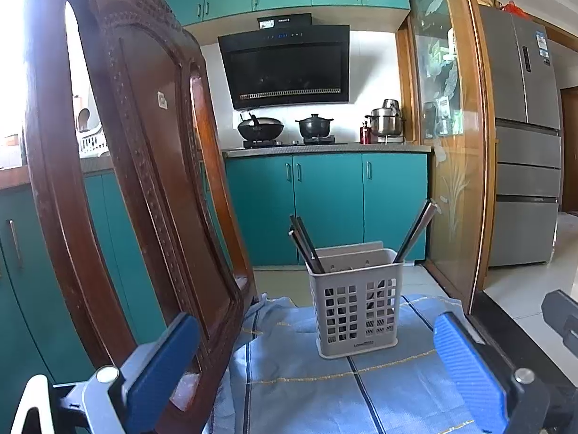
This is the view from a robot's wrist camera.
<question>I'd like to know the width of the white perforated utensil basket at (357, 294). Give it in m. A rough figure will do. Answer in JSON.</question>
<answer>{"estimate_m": 0.14}</answer>
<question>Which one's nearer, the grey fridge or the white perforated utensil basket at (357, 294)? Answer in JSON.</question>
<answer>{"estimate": "white perforated utensil basket"}</answer>
